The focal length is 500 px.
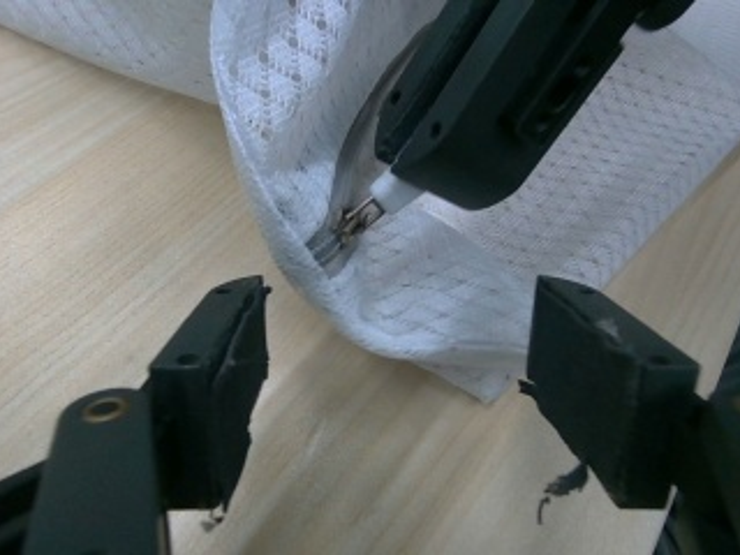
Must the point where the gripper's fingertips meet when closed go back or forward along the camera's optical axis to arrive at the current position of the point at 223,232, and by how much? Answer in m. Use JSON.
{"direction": "forward", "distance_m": 0.030}

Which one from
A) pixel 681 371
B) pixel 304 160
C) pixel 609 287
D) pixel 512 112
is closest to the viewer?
pixel 681 371

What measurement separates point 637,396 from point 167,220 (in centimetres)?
12.4

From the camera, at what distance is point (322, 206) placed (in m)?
0.12

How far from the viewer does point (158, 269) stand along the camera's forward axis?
5.27 inches

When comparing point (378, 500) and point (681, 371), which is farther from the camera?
point (378, 500)

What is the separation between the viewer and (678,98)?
0.18 meters

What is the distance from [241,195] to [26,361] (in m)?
0.07

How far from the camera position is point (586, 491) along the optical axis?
0.395 ft

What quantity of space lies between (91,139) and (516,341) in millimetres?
137

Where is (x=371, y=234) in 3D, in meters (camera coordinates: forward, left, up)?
(0.126, 0.000, 0.011)

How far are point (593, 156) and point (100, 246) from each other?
15.8cm

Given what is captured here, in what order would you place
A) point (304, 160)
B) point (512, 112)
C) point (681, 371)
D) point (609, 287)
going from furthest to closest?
1. point (609, 287)
2. point (304, 160)
3. point (512, 112)
4. point (681, 371)

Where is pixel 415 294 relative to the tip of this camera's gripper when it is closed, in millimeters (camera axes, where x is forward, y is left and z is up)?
(11, -3, 2)

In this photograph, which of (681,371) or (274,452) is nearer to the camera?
(681,371)

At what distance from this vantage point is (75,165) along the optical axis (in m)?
0.15

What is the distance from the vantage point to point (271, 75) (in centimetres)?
10.4

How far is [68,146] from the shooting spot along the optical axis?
149mm

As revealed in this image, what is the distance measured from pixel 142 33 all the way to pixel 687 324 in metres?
0.19

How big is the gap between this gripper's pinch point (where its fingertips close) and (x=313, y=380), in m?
0.03

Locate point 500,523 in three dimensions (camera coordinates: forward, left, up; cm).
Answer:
(11.4, -3.0, -5.6)

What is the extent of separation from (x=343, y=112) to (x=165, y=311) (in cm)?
6.8

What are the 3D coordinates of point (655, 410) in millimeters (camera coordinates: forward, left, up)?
(65, -37, -17)

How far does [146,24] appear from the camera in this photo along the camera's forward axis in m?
0.15

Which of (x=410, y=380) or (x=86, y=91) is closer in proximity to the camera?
(x=410, y=380)

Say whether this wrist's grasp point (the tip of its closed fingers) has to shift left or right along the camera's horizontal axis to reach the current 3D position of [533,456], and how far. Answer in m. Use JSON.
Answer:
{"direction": "right", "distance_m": 0.032}

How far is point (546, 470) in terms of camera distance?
0.399ft
